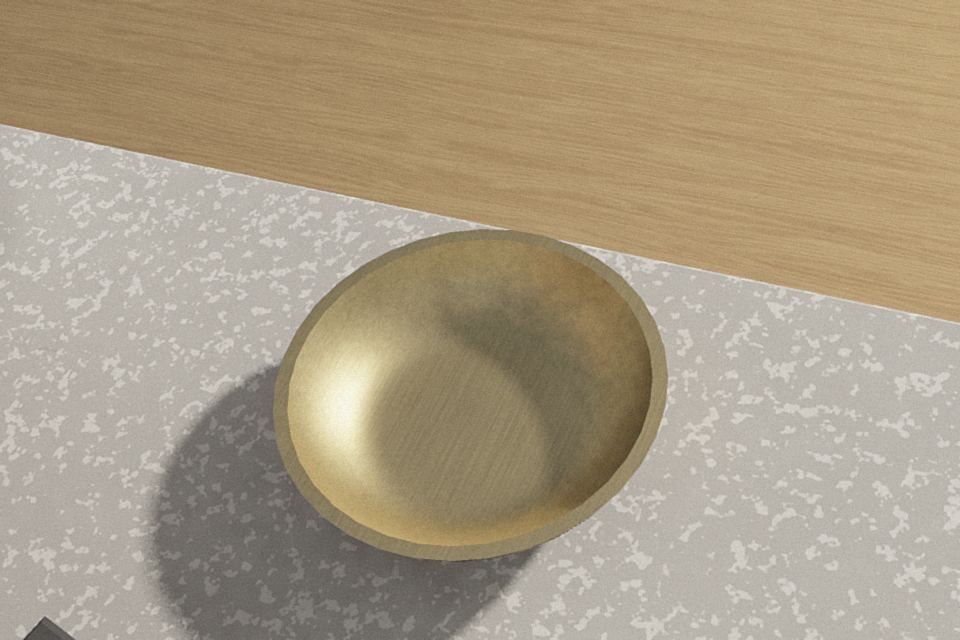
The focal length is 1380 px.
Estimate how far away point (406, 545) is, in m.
0.253
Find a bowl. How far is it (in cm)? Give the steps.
Position in the image: (470, 395)
Edges: (273, 418), (667, 372)
Size in the image = sqrt((667 - 273)^2 + (418 - 372)^2) = 397 px
Actual size: about 7.8 cm
Distance = focal length * actual size / size in the image = 1380 * 7.8 / 397 = 27.1 cm
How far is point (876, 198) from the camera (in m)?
1.355
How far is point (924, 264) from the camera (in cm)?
129.9
